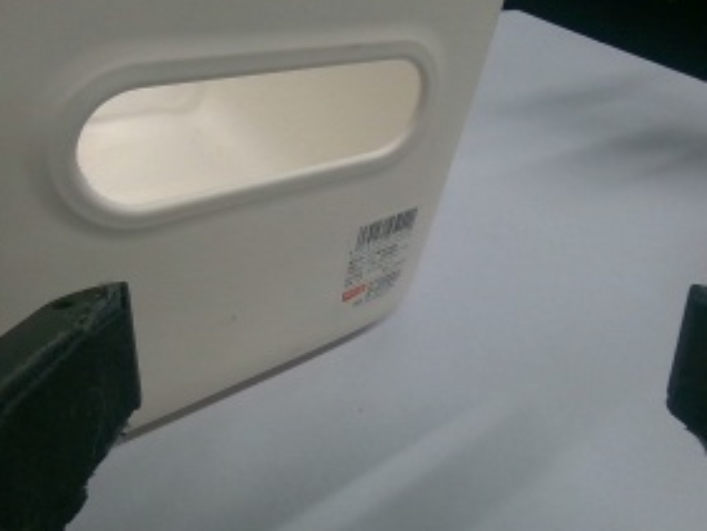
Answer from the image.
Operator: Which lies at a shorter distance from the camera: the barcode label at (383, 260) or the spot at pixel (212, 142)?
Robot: The barcode label at (383, 260)
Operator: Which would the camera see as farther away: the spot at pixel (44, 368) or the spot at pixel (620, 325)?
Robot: The spot at pixel (620, 325)
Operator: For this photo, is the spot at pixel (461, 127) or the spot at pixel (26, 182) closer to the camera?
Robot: The spot at pixel (26, 182)
